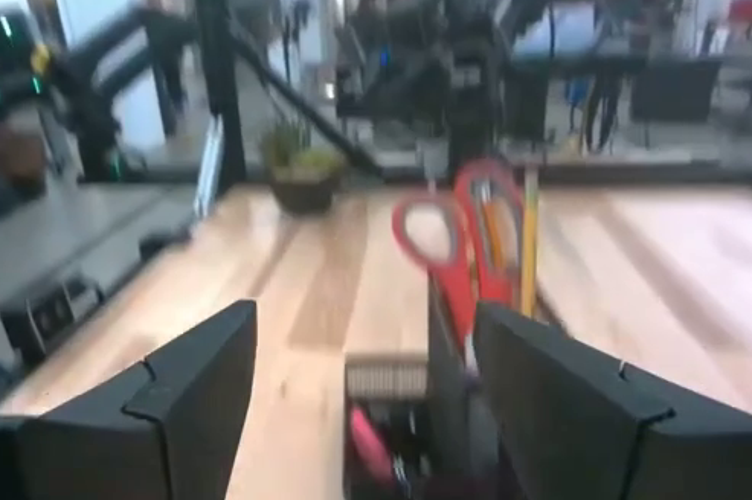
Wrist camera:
The axial distance from the jaws to the scissors @ (475, 275) is 0.158 m.
From the fingertips, the distance to the yellow pencil @ (528, 250) comes to 0.182 m.
The scissors @ (475, 275) is positioned to the gripper's right.
